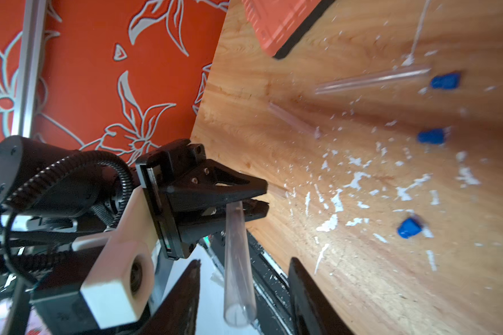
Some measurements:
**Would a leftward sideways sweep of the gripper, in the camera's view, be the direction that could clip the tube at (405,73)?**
no

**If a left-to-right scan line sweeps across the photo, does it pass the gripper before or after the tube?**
before

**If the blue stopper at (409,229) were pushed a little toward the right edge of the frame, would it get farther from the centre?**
yes

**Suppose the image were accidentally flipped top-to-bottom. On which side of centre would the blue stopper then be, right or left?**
right

